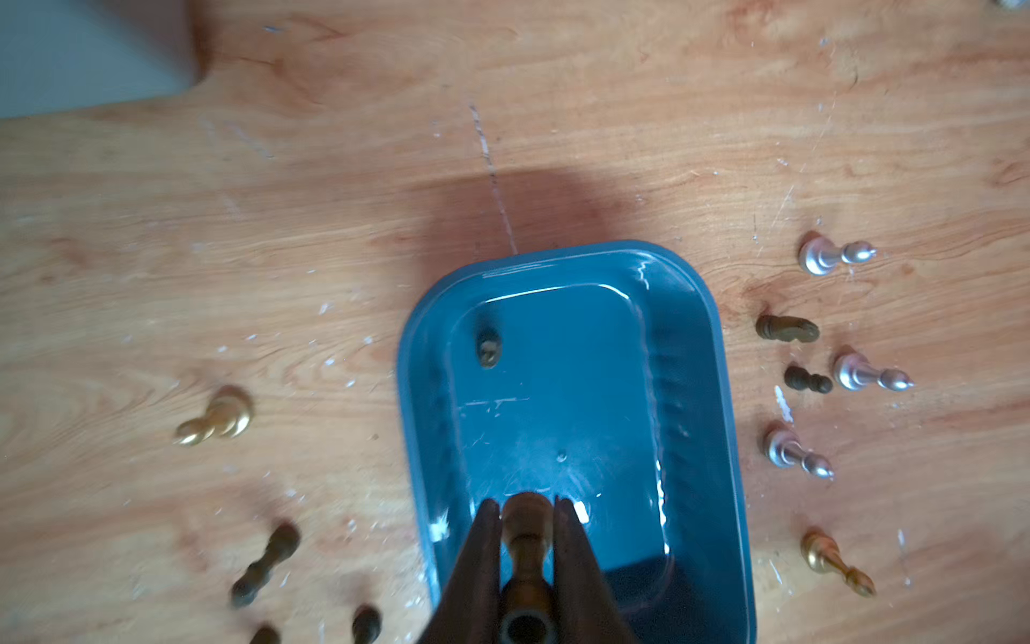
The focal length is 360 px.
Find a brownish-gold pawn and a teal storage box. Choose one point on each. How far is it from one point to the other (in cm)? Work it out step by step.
Brownish-gold pawn: at (526, 529), depth: about 9.0 cm
Teal storage box: at (409, 390), depth: about 17.2 cm
Difference in the image plane: about 5.7 cm
Depth difference = 17.2 - 9.0 = 8.2 cm
Total distance = sqrt(difference in the image plane^2 + depth difference^2) = sqrt(5.7^2 + 8.2^2) = 10.0 cm
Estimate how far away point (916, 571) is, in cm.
27.6
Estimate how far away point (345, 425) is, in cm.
23.0
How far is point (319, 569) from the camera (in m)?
0.23
